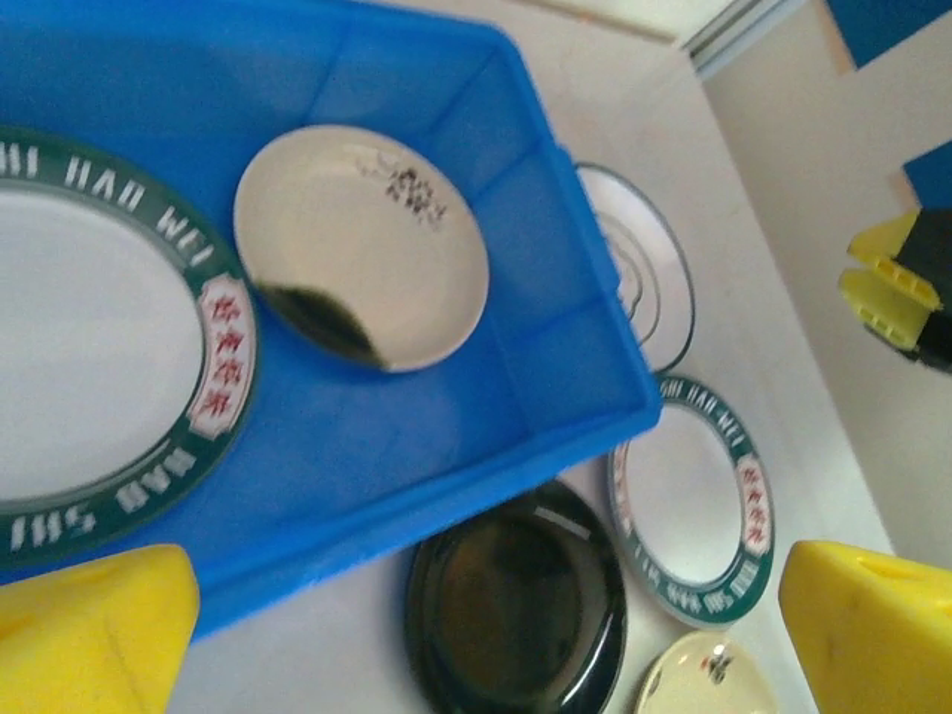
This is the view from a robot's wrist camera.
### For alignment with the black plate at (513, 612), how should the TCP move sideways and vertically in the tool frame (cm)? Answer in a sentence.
In the wrist camera view, aligning the jaws with the black plate at (513, 612) takes a move of 1.8 centimeters right and 19.8 centimeters down.

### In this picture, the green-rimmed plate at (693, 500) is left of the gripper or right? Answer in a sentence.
Relative to the end effector, the green-rimmed plate at (693, 500) falls on the right.

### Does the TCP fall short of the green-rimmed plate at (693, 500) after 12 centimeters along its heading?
yes

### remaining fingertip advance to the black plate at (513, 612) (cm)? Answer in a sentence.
The along-axis distance from the fingertips to the black plate at (513, 612) works out to 16.3 centimeters.

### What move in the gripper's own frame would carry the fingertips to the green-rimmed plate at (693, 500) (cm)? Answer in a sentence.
Measured from the fingertips in gripper coordinates, the green-rimmed plate at (693, 500) lies 16.0 centimeters right, 21.6 centimeters down and 28.0 centimeters forward.

